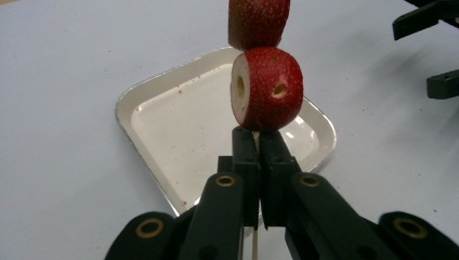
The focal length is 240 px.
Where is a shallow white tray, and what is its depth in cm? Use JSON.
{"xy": [178, 121], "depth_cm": 21.0}
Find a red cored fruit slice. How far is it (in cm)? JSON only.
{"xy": [266, 76], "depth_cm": 8.3}
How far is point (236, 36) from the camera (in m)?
0.094
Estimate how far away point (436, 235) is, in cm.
5.3
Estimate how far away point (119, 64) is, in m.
0.243
